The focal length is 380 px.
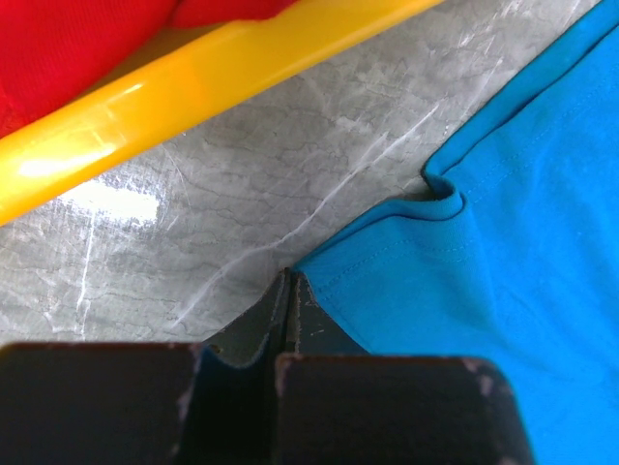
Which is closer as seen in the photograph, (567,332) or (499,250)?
(499,250)

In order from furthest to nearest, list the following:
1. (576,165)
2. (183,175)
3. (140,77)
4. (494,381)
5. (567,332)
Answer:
(567,332) > (576,165) > (183,175) > (140,77) > (494,381)

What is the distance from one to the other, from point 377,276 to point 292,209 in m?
0.048

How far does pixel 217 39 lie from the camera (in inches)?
2.45

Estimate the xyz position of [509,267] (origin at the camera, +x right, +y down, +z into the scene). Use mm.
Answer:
(91, 15, 171)

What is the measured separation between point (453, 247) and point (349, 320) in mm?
53

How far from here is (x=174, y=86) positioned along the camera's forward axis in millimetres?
63

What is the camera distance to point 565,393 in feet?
0.705

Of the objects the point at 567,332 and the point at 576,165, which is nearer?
the point at 576,165

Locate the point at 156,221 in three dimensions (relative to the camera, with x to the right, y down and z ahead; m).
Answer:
(-0.054, -0.005, 0.133)

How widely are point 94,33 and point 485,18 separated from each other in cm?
12.8

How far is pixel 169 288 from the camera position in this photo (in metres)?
0.144

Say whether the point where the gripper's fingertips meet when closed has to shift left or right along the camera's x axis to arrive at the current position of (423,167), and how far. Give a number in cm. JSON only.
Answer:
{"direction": "right", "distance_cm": 5.1}

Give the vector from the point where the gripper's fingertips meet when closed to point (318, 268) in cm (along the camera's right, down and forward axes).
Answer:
(1.0, -0.4, 0.3)

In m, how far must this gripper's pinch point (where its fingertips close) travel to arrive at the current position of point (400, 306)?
0.053

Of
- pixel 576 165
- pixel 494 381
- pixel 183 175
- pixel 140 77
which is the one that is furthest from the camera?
pixel 576 165

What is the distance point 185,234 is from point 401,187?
85mm

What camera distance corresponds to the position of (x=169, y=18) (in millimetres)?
68

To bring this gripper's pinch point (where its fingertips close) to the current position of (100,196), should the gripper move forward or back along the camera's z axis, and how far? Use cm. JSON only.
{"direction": "back", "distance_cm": 2.3}

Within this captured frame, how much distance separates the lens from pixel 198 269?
144 mm

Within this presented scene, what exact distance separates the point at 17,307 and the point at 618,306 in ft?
0.883

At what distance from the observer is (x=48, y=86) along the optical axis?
6.0 cm

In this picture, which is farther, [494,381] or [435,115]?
[435,115]

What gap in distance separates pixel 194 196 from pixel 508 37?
127mm

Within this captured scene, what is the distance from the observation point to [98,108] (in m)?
0.062

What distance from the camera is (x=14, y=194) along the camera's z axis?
0.064 meters

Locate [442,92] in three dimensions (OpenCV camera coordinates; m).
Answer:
(0.050, -0.052, 0.139)
